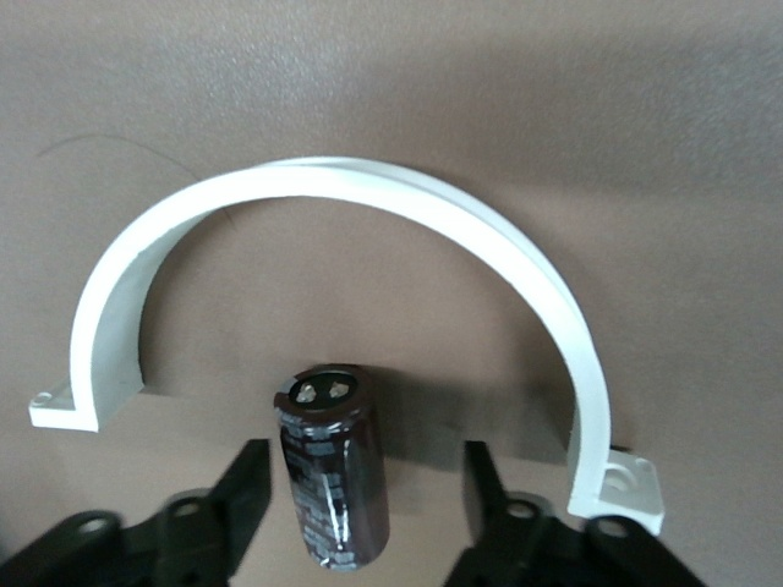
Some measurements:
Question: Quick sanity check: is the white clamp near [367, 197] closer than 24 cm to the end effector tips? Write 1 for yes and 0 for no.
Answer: 1

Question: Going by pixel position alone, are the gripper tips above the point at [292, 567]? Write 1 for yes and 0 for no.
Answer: 1

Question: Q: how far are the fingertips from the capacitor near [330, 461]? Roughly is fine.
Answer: 0.03 m

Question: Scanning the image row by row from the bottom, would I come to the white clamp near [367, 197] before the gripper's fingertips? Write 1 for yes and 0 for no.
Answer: 0

